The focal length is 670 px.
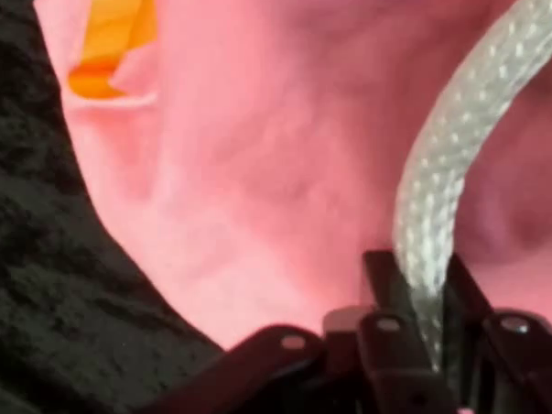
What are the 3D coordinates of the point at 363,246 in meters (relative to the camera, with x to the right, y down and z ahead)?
(0.023, 0.010, 0.173)

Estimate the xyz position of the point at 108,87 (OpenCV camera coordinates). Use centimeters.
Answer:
(-4.8, -3.4, 19.4)

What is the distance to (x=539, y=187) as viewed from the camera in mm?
161

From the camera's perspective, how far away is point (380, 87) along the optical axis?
6.41 inches

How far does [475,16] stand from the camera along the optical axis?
15.4cm

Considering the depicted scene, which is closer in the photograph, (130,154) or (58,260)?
(130,154)

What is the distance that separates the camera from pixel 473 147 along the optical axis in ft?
0.47

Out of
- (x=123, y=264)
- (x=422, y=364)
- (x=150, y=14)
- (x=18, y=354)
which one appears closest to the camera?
(x=422, y=364)

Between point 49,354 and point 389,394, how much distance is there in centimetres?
23.5

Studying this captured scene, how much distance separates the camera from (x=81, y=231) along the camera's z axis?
0.27m

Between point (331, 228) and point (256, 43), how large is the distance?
0.05 meters

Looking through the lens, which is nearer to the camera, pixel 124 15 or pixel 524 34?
pixel 524 34

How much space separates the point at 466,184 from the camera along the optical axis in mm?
160

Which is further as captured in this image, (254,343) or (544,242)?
(544,242)

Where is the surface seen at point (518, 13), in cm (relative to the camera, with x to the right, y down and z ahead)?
(4.9, -3.9, 13.3)

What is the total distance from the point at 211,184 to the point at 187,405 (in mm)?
87

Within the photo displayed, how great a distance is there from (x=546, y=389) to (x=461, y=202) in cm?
7.0

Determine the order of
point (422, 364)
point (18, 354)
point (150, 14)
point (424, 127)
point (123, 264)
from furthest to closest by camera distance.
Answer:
point (18, 354) > point (123, 264) > point (150, 14) > point (424, 127) > point (422, 364)

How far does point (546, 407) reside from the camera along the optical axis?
0.313ft

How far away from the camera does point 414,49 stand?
0.521 feet

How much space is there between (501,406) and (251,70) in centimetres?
9.3

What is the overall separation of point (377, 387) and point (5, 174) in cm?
20.7

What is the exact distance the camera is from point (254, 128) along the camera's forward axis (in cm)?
17.0
